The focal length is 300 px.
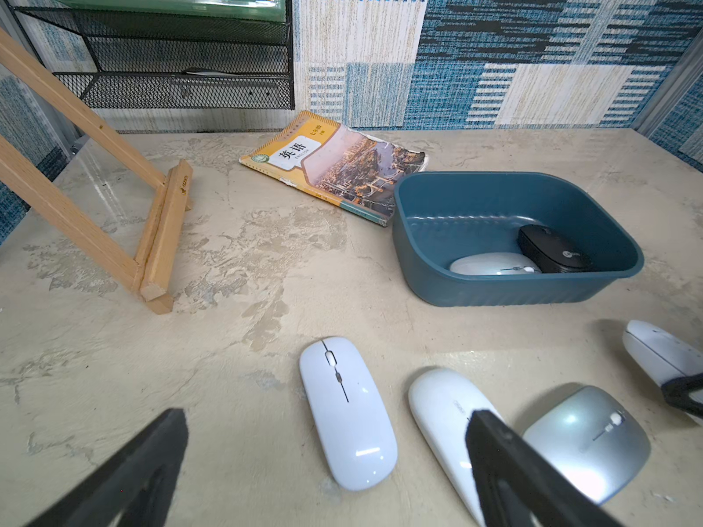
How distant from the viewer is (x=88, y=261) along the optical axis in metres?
0.32

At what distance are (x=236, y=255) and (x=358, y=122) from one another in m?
0.39

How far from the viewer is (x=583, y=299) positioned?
1.137 ft

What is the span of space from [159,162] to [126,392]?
1.157ft

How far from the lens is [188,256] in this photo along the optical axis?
0.34 meters

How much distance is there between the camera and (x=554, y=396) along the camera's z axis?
0.916 ft

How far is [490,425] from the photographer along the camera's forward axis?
0.318 feet

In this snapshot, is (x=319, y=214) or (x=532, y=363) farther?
(x=319, y=214)

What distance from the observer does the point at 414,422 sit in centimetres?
25.2

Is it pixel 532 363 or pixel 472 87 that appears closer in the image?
pixel 532 363

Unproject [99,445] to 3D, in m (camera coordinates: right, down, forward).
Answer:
(-0.192, 0.130, 0.214)

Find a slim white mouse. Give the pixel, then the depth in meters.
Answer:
(346, 410), 0.227 meters

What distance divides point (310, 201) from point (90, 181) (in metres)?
0.33

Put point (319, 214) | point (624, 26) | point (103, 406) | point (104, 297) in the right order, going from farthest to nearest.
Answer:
point (624, 26)
point (319, 214)
point (104, 297)
point (103, 406)

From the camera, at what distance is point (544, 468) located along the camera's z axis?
0.08m

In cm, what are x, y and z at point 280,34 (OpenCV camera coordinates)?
(-10.7, -31.7, 42.1)

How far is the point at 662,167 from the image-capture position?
559 millimetres

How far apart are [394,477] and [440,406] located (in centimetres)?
6.0
